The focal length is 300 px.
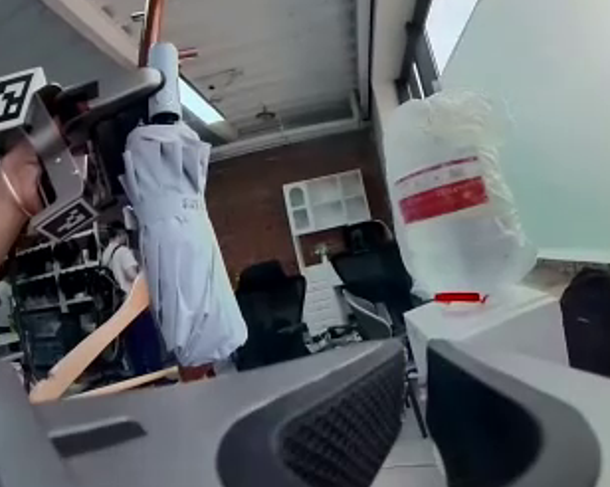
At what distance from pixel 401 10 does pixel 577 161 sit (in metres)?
1.764

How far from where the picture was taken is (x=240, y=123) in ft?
13.089

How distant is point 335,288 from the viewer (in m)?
3.609

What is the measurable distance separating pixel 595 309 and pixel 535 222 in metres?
0.591

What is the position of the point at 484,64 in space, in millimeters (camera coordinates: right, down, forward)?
(805, -857, 1075)

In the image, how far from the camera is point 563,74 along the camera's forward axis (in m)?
0.597

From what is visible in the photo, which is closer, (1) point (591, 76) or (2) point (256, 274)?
(1) point (591, 76)

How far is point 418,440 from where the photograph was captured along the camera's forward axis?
1.349 m

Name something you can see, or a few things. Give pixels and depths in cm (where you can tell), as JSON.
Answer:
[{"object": "folded pale-blue fabric umbrella", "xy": [183, 240], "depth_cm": 27.6}, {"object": "clear water bottle", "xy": [446, 194]}]

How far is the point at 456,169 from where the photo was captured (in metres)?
0.511

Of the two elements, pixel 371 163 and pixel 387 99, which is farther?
pixel 371 163

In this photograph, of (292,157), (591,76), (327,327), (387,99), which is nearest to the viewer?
(591,76)

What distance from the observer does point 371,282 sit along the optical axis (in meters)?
1.872

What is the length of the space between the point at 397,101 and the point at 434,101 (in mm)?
2596

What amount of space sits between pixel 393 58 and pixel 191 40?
1.776 metres

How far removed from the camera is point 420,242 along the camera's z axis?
611 millimetres

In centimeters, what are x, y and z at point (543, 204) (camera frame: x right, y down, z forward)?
(95.7, -13.1, 95.0)

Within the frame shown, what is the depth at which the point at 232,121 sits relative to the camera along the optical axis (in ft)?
12.790
